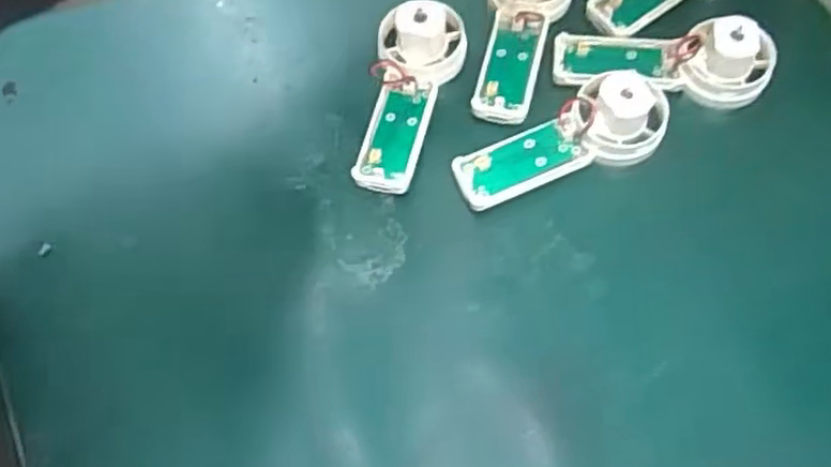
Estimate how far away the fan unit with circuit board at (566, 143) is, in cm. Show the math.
Edge pixels: (463, 197), (666, 96)
Actual span ≈ 9.4 cm
Span in pixels = √((666 - 463)² + (197 - 96)²) = 227 px
Focal length ≈ 760 px
Depth = focal length × actual span / span in pixels = 760 × 9.4 / 227 = 31.5 cm
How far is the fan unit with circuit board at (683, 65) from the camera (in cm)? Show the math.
Edge pixels: (552, 62), (776, 62)
Actual span ≈ 9.7 cm
Span in pixels = 776 - 552 = 224 px
Depth = focal length × actual span / span in pixels = 760 × 9.7 / 224 = 32.9 cm
